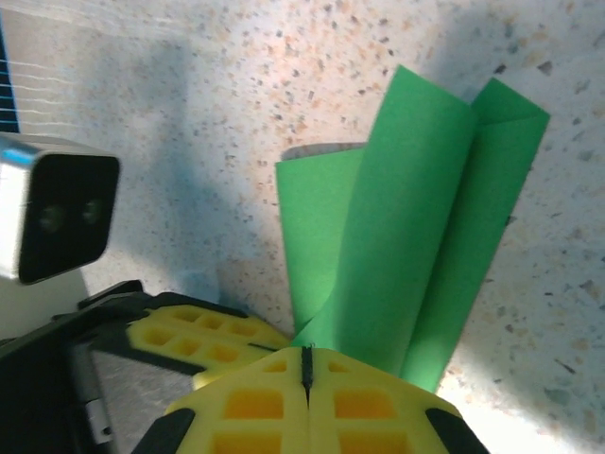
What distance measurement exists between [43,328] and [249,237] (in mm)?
78

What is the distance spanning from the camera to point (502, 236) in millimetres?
82

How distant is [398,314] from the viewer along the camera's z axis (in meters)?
0.091

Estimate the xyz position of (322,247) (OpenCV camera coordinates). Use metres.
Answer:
(0.006, 0.005, 0.120)

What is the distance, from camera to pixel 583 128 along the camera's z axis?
0.069 meters

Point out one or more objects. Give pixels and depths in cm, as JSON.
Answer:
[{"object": "paper", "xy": [397, 236], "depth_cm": 8.6}]

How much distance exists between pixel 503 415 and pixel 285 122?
0.347 feet

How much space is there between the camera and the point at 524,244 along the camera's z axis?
0.261 feet

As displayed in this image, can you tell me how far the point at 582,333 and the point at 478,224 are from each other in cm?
2.9

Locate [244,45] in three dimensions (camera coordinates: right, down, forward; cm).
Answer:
(-2.2, -6.9, 13.7)

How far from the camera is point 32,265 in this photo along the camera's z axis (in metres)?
0.116

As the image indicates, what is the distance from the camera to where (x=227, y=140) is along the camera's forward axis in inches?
6.07

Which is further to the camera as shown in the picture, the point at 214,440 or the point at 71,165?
the point at 71,165

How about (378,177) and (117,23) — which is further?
(117,23)

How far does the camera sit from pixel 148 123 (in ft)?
0.683

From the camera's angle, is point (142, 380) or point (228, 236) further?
point (228, 236)

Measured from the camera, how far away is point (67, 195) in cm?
12.2
